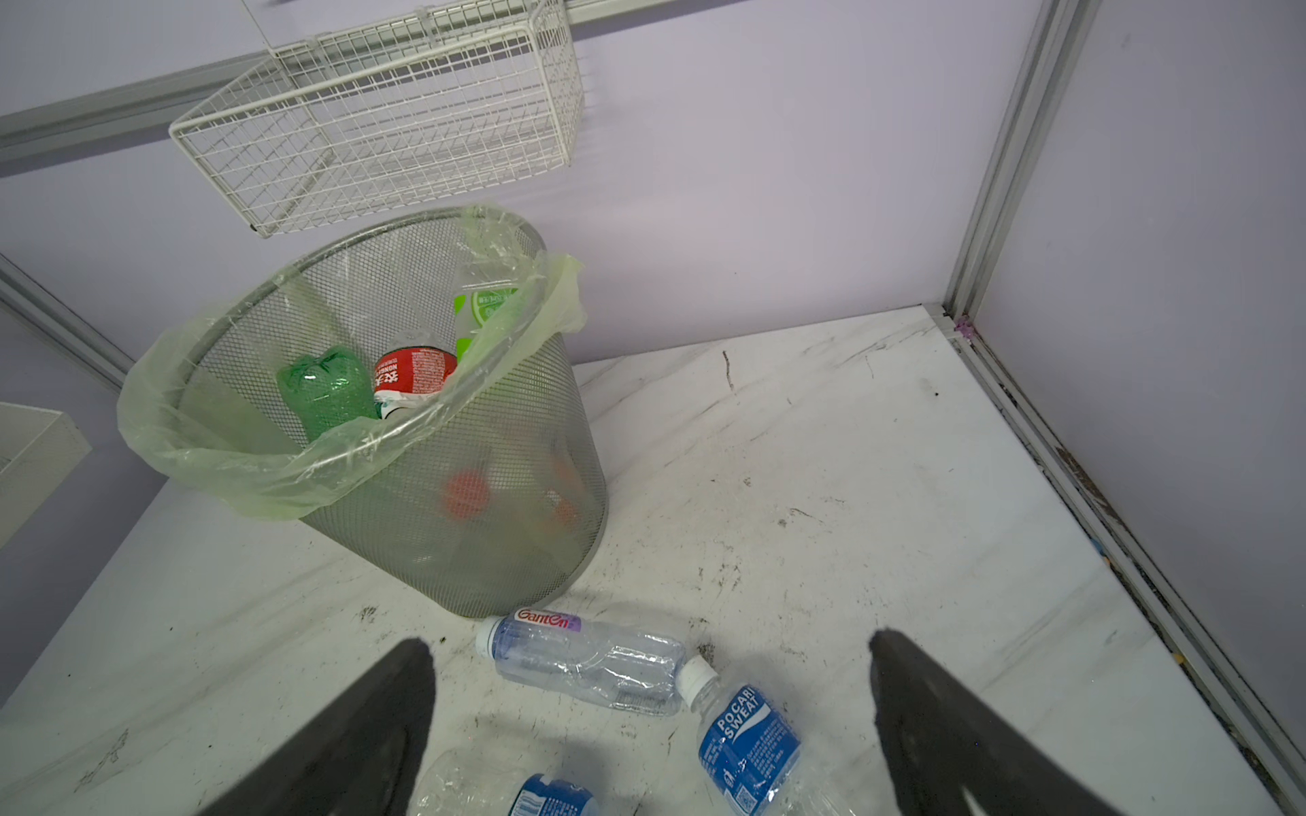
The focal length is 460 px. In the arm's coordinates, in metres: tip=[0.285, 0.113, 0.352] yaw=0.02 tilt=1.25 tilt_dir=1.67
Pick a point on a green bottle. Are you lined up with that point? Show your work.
Green bottle: at (324, 386)
Spot straight below the gripper: (738, 800)
Error right in the picture: about -0.283 m
Error up in the picture: about 0.233 m
Picture right, in the arm's axes = (cos(yaw), sin(yaw)) = (cos(0.02), sin(0.02)) = (1.000, 0.020)
Picture up, in the arm's axes = (-sin(yaw), cos(yaw)) = (-0.020, 1.000)
Move = error right * picture right + error up * picture up = -0.283 * (1.000, 0.020) + 0.233 * (-0.020, 1.000) = (-0.288, 0.227) m
Target = tip + move = (0.285, 0.113) + (-0.288, 0.227) = (-0.003, 0.340) m
Length of the move = sqrt((-0.288)^2 + 0.227^2) = 0.367 m
Lined up (within 0.02 m)? 0.367 >= 0.02, so no
